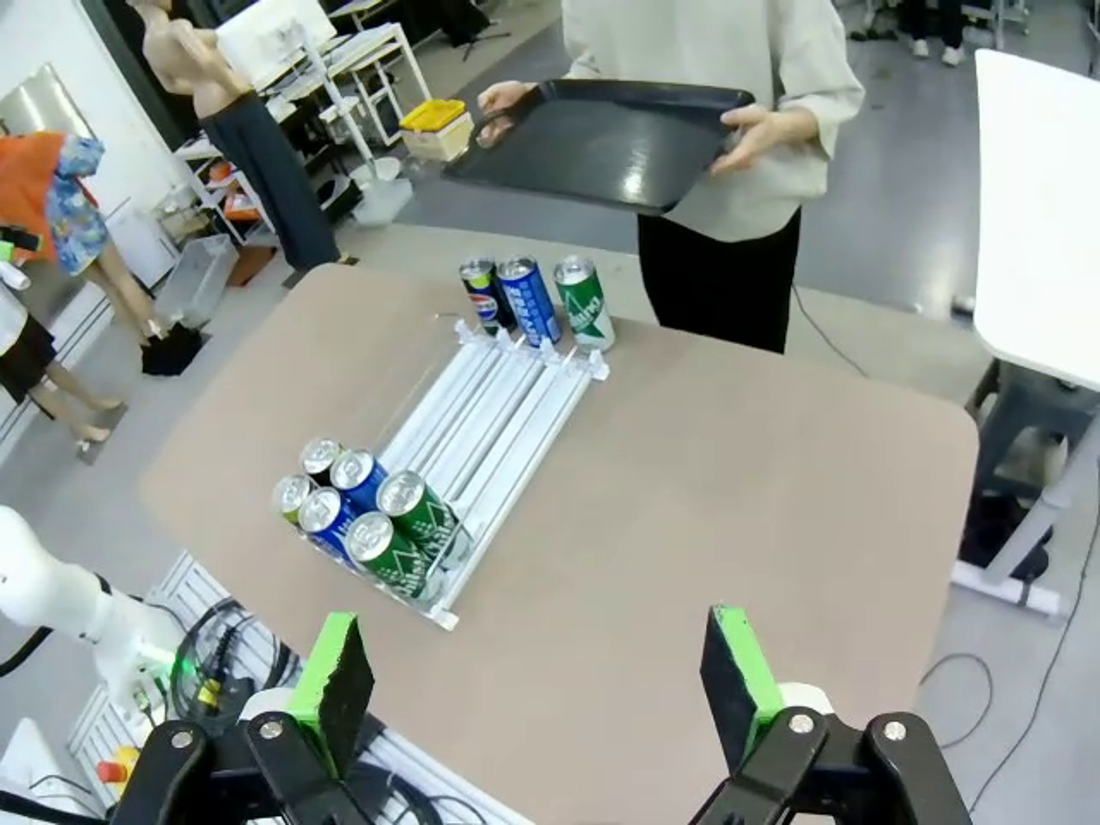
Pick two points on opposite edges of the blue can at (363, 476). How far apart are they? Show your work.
Physical span: about 4.6 cm
Edge pixels: (346, 496), (376, 462)
Span in pixels = sqrt((376 - 346)^2 + (496 - 462)^2) = 45 px
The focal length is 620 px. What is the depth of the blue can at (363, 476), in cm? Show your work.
Depth = focal length * physical span / span in pixels = 620 * 4.6 / 45 = 63.4 cm
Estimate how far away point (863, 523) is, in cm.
58.3
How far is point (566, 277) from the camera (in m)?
0.73
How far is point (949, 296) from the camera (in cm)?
181.7
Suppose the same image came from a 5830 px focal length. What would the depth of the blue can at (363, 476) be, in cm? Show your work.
Depth = focal length * physical span / span in pixels = 5830 * 4.6 / 45 = 596.0 cm
